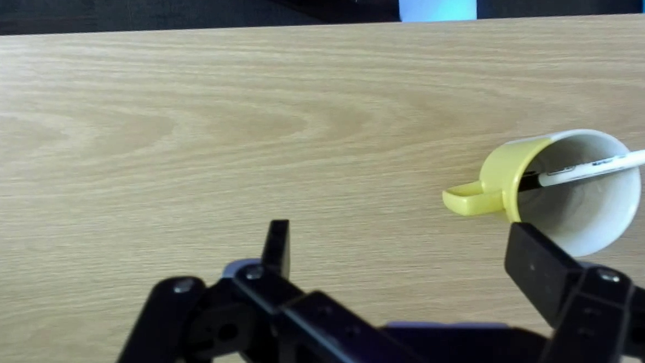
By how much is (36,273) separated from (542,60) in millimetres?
546

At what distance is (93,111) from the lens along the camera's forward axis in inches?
15.19

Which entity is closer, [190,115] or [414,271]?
[190,115]

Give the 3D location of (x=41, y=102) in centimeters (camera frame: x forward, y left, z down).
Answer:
(38.2, 26.5, -7.4)

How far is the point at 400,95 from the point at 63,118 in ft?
1.066

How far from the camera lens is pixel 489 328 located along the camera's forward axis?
0.313 ft

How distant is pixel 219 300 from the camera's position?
0.111 metres

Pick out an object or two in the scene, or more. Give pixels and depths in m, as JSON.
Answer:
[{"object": "cup", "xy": [565, 214], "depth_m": 0.365}, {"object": "marker", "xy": [589, 172], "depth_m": 0.321}, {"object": "table", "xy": [222, 168], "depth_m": 0.400}]

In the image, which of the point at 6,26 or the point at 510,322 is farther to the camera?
the point at 6,26

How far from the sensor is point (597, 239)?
0.320 m

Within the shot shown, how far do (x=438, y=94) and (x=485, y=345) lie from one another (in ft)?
1.125

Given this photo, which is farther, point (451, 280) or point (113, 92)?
point (451, 280)

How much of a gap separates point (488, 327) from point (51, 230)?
43.1 centimetres

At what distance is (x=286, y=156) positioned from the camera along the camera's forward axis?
401 mm

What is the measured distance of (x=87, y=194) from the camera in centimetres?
39.6

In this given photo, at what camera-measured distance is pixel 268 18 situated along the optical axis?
44.79 inches

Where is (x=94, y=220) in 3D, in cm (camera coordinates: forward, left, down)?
(40.0, 22.6, 3.9)

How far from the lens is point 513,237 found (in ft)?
0.509
